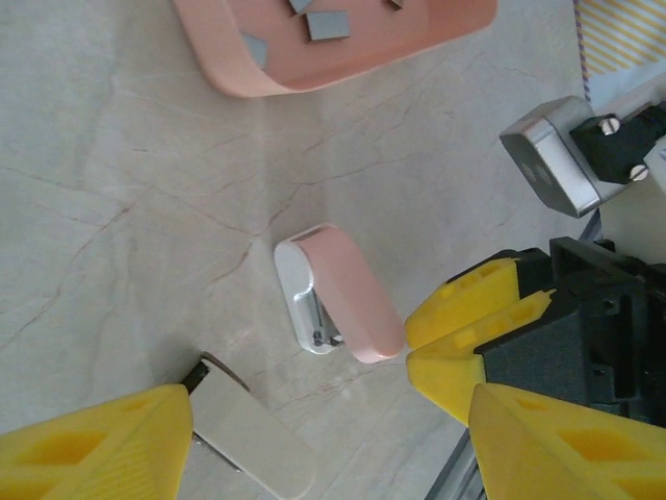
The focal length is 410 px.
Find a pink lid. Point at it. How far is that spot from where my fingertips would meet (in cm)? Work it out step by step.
Where the fingertips would meet: at (330, 406), depth ≈ 9.3 cm
Pink lid: at (350, 292), depth ≈ 17.6 cm
Ahead = object depth - fingertip depth = 17.6 - 9.3 = 8.3 cm
Right of the fingertips ≈ 0.9 cm
Down from the fingertips ≈ -1.8 cm
Distance = sqrt(ahead^2 + right^2 + down^2) = sqrt(8.3^2 + 0.9^2 + (-1.8)^2) = 8.5 cm
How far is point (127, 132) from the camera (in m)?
0.15
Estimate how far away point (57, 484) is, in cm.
5.5
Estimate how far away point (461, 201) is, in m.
0.30
